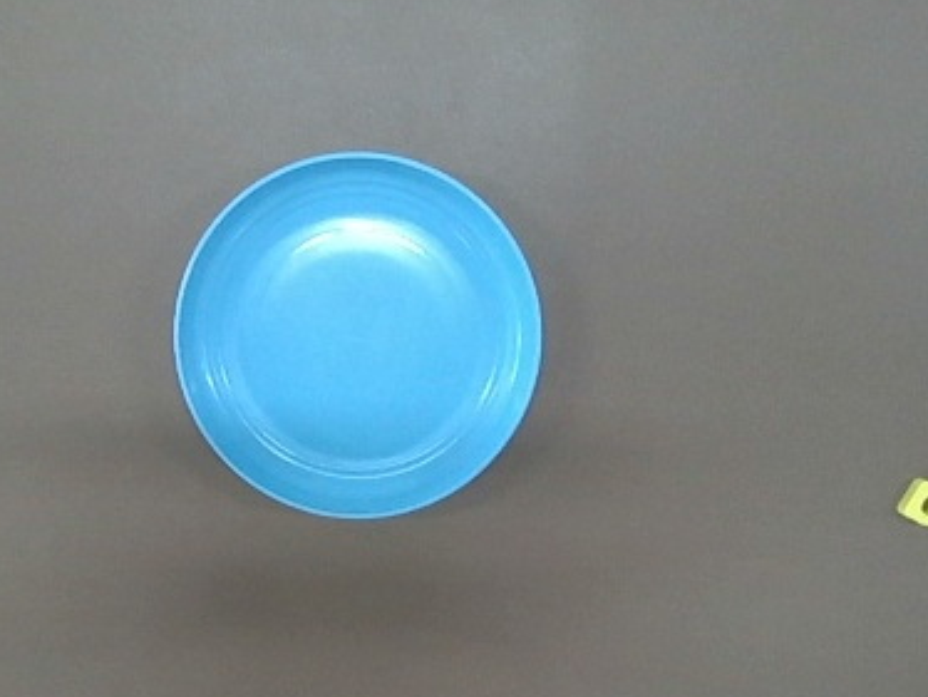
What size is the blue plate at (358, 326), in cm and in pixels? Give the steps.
Actual size ≈ 19.6 cm
Edges: (357, 152), (357, 517)
Size in the image = 517 - 152 = 365 px
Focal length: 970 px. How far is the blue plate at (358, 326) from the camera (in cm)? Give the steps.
Distance from the camera = focal length × actual size / size in the image = 970 × 19.6 / 365 = 52.1 cm
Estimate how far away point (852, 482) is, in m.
0.55
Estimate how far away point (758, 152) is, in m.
0.51
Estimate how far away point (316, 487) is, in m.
0.54
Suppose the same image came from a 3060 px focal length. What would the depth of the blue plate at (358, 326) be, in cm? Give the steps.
Distance from the camera = focal length × actual size / size in the image = 3060 × 19.6 / 365 = 164.3 cm
